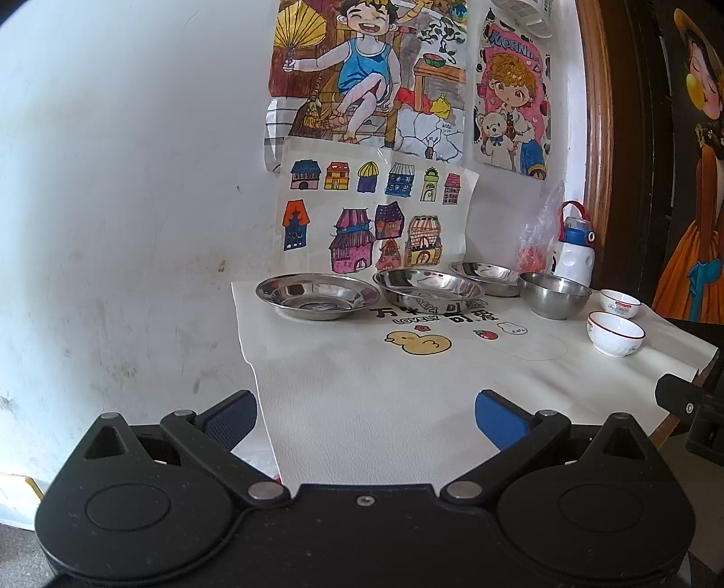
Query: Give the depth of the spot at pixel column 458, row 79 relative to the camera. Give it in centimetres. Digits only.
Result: 53.6
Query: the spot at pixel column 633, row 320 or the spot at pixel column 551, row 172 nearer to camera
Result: spot at pixel column 633, row 320
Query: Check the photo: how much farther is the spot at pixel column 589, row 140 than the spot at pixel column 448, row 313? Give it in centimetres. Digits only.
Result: 17.7
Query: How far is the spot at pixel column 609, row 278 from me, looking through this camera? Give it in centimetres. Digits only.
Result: 72.2
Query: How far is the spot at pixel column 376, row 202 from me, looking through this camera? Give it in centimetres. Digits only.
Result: 56.2
